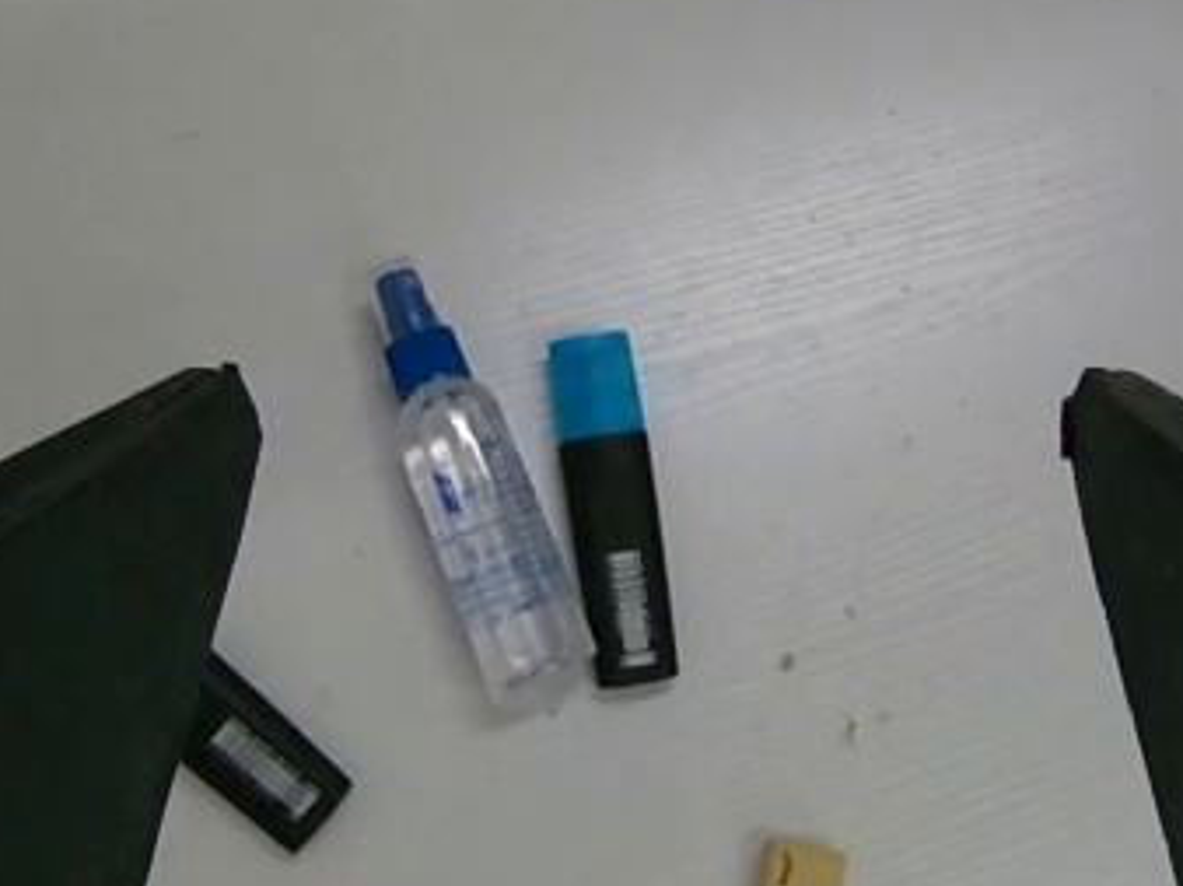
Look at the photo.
<question>How wide is the blue-capped black marker, for grasping purposes in centimeters?</question>
<answer>About 2.6 cm.</answer>
<question>Estimate the camera's range to the barcode. Give it in centimeters.</question>
<answer>About 37.2 cm.</answer>
<question>What is the true length of the blue-capped black marker, not its size in pixels in centimeters?</question>
<answer>About 10.4 cm.</answer>
<question>I'd like the distance from the camera to the blue-capped black marker. Give it in centimeters.</question>
<answer>About 40.6 cm.</answer>
<question>What is the direct line distance between the blue-capped black marker located at x=607, y=509 and the barcode located at x=264, y=754 in centimeters?</question>
<answer>About 11.5 cm.</answer>
